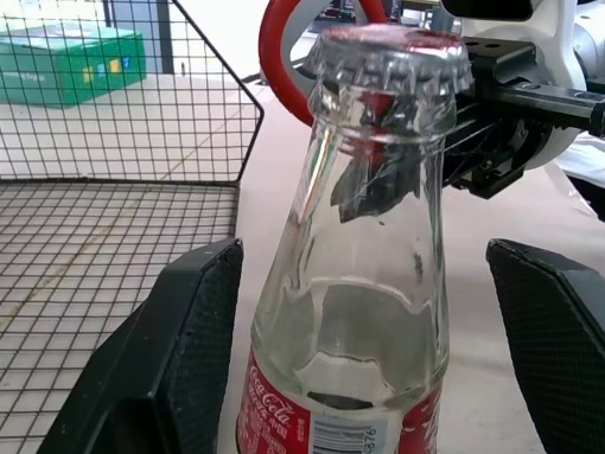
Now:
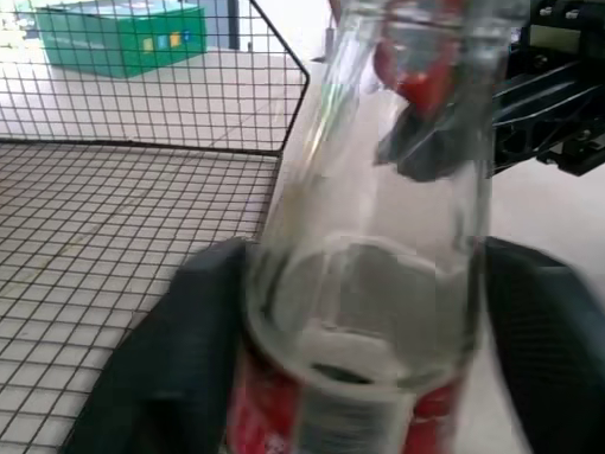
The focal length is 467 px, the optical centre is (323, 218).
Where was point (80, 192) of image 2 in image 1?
[38, 234]
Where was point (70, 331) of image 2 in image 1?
[54, 376]
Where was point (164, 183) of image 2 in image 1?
[125, 219]
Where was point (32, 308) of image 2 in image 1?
[9, 358]
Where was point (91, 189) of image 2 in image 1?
[50, 229]
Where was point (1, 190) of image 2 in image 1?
out of view
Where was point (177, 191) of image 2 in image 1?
[140, 227]
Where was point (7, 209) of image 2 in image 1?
out of view
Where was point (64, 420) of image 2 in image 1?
out of view
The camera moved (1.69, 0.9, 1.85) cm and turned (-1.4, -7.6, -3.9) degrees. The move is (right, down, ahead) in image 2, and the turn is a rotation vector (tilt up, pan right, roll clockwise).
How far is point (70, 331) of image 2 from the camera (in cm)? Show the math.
In image 1: (54, 376)
Lens distortion: small
With the camera's turn undone = (54, 376) rotated by (1.4, 7.6, 3.9) degrees = (124, 338)
Shift in x = 124 - 70 = 54 px
Pixels from centre = 124 - 323 = -199 px
Depth = (focal length × move right - pixels from centre × move ahead) / shift = (467 × 1.69 - (-199) × 1.85) / 54 = (789.23 - (-368.15)) / 54 = 1157.38 / 54 = 21.4 cm
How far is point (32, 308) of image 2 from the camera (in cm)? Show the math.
In image 1: (9, 358)
Lens distortion: too large to triangulate
Estimated depth ≈ 22.6 cm
